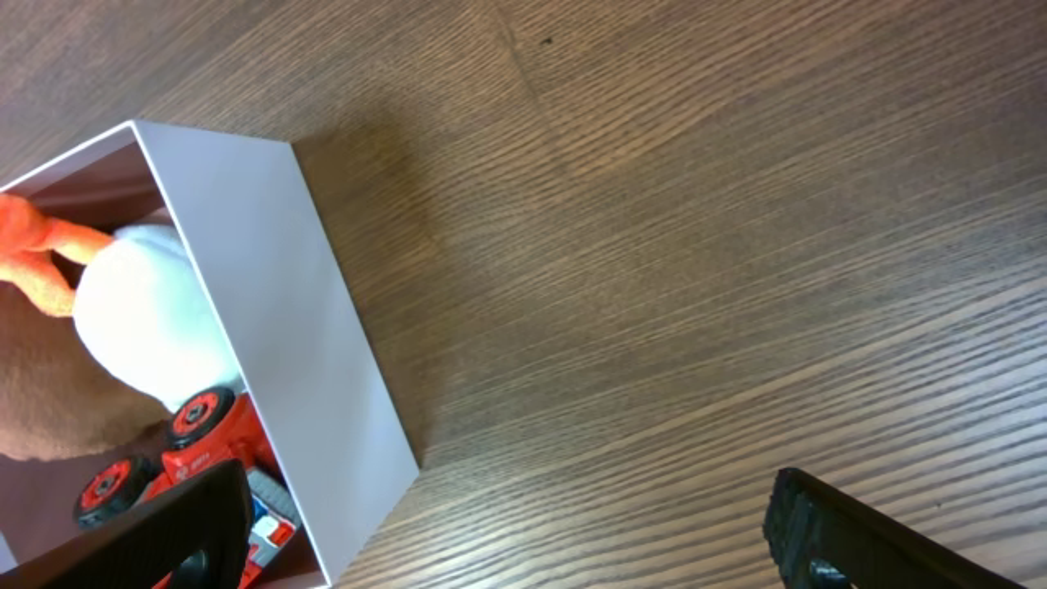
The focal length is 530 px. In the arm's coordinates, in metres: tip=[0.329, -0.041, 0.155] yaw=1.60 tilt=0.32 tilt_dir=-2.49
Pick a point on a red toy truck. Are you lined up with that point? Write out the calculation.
Red toy truck: pixel (216, 434)
Going straight down, the gripper lands at: (585, 307)
Gap right in the image ≈ -0.150 m
Gap up in the image ≈ -0.049 m
Image right, in the arm's axes = (cos(yaw), sin(yaw)) = (cos(1.60), sin(1.60)) = (-0.029, 1.000)
Image up, in the arm's axes = (-sin(yaw), cos(yaw)) = (-1.000, -0.029)
Move = gap right × image right + gap up × image up = -0.150 × (-0.029, 1.000) + (-0.049) × (-1.000, -0.029) = (0.053, -0.149) m
Goal = tip + move = (0.329, -0.041) + (0.053, -0.149) = (0.382, -0.190) m
Length of the move = √(0.053² + (-0.149)²) = 0.158 m
Lined up (within 0.02 m)? 0.158 ≥ 0.02, so no
